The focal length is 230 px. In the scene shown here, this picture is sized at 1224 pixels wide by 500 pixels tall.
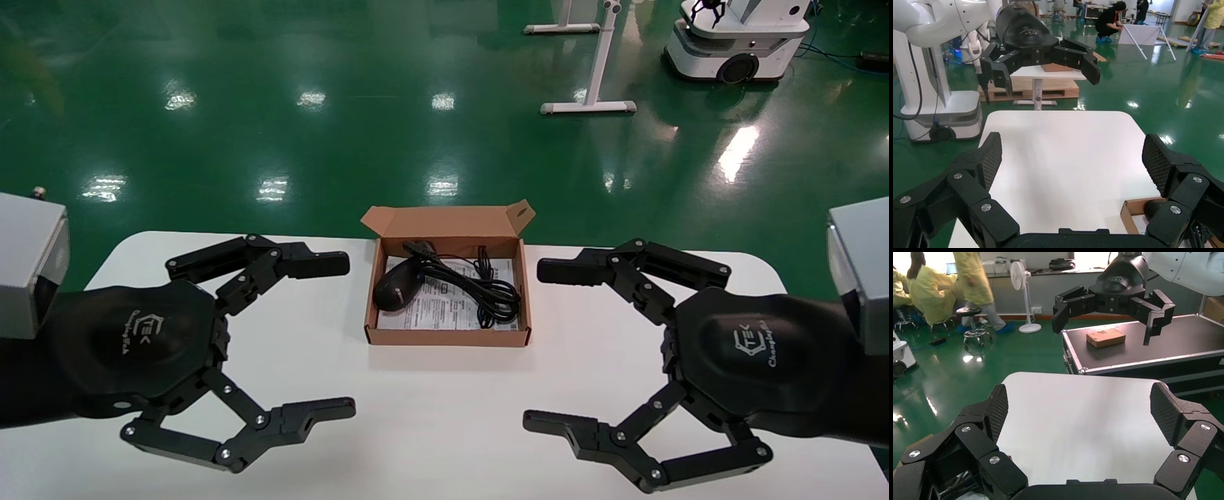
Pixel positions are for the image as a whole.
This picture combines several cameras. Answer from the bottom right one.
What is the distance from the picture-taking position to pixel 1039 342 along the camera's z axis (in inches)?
121.91

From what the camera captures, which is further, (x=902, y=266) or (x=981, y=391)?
(x=902, y=266)

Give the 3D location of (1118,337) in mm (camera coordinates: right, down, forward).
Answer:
(442, -282, 1641)

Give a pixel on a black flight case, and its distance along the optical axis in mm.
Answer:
(1165,350), 1519 mm

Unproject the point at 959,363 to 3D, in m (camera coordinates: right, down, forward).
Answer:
(-1.159, -0.147, 2.661)

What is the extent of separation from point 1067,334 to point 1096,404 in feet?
3.894

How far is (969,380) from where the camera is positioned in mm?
2332

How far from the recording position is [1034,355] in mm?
2768

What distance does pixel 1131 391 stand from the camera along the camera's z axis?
77.7 cm

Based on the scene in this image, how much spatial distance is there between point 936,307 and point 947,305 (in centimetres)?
16.5

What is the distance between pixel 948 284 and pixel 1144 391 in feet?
12.048

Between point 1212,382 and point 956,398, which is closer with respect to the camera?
point 1212,382

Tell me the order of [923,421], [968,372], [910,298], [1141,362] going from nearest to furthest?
[1141,362] → [923,421] → [968,372] → [910,298]

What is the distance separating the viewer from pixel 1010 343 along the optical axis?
307.0 cm

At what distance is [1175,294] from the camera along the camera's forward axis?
3.092 meters

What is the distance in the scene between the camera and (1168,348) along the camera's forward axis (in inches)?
60.53

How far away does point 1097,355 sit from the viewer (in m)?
1.493

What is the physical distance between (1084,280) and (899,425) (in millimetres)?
2837
